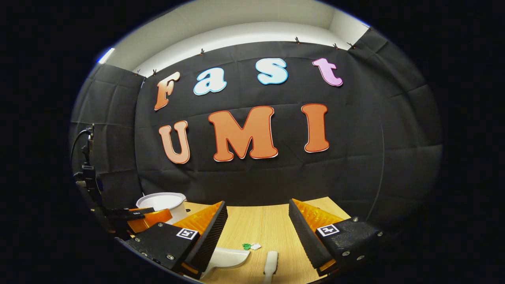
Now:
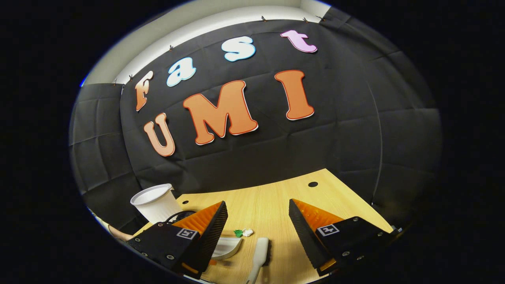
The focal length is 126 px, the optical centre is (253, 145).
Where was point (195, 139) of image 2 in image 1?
[214, 154]
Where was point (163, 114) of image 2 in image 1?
[184, 122]
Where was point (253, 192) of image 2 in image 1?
[259, 211]
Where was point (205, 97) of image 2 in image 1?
[232, 115]
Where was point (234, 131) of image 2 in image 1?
[254, 155]
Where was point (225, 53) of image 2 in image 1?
[258, 73]
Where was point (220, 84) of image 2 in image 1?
[249, 106]
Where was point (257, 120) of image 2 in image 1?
[278, 148]
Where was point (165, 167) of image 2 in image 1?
[173, 173]
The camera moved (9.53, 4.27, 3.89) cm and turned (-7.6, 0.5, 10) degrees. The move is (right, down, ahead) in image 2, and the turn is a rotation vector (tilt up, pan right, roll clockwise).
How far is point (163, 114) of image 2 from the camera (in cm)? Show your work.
Same point in image 1: (184, 122)
Lens distortion: too large to triangulate
Depth: about 59.4 cm
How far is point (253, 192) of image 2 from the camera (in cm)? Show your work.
Same point in image 1: (259, 211)
Lens distortion: too large to triangulate
Depth: about 63.8 cm
